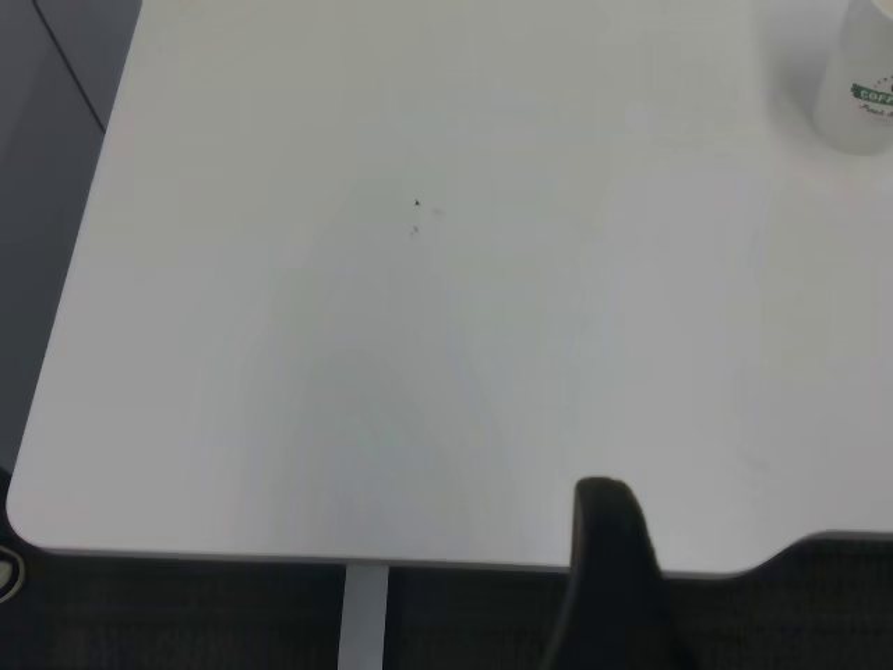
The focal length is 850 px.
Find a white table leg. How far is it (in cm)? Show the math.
Location: (367, 614)
Edge pixels: (342, 615), (384, 618)
Size in the image = √((384 - 342)² + (618 - 615)²) = 42 px
Actual size ≈ 6.3 cm
Depth = focal length · actual size / size in the image = 850 · 6.3 / 42 = 127.5 cm
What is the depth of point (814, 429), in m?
0.514
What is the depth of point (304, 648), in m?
1.290
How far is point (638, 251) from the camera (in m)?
0.570
